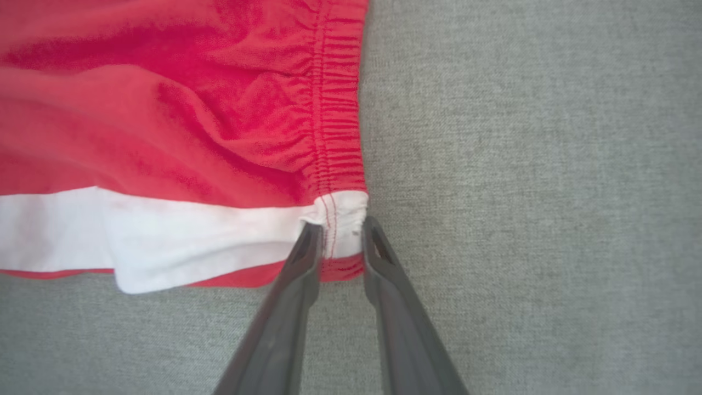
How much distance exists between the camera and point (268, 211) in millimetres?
112

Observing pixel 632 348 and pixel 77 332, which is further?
pixel 77 332

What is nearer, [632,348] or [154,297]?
[632,348]

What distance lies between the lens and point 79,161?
0.390ft

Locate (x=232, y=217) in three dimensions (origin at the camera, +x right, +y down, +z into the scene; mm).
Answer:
(-51, 0, 113)

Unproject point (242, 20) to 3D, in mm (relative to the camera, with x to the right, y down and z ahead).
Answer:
(-49, -88, 116)

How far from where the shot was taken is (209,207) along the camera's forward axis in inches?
4.50

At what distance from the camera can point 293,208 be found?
0.366ft

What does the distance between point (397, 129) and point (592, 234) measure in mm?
84

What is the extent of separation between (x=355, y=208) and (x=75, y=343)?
0.157 meters

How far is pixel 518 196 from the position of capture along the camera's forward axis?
0.102m

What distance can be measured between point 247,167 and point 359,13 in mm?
80

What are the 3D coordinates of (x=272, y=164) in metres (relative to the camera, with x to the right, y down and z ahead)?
(-0.033, -0.023, 0.112)

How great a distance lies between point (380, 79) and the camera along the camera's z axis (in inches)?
4.38

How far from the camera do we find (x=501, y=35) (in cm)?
10.7

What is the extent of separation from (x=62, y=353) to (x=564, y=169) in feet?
0.810

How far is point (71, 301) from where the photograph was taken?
12.6cm

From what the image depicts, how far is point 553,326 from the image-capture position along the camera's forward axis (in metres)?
0.100

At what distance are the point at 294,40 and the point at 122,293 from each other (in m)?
0.139

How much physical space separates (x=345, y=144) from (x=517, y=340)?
0.335 feet
